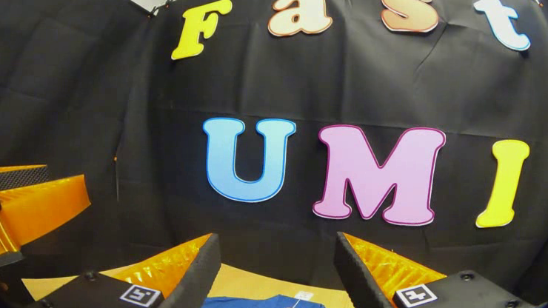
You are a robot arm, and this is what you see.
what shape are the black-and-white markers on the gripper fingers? They're roughly square, seen at an angle.
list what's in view A black cloth backdrop with colorful letters on it, orange and black gripper fingers with printed markers, a yellowish surface and some blue fabric.
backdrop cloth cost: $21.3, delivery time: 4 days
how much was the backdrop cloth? $21.3
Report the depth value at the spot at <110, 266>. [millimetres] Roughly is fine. 730 mm
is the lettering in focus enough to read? Yes, the letters are sharp enough to read easily.
